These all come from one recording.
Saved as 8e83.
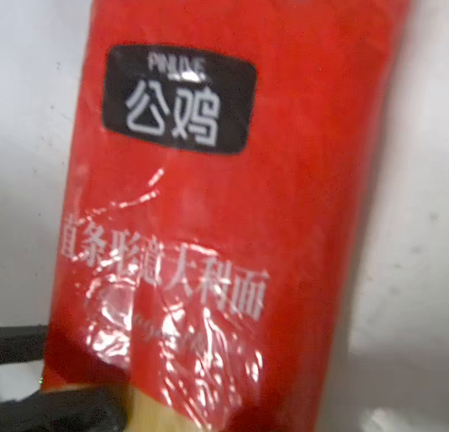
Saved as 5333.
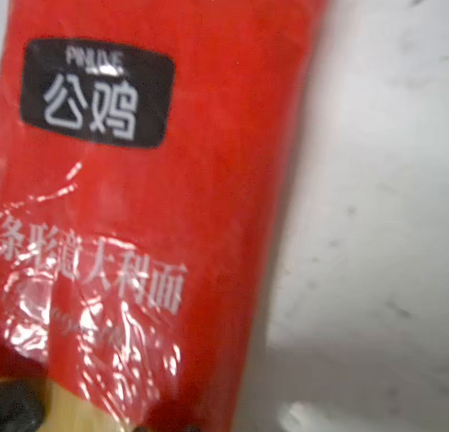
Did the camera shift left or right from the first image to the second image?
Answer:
right
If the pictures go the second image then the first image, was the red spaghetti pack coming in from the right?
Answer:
no
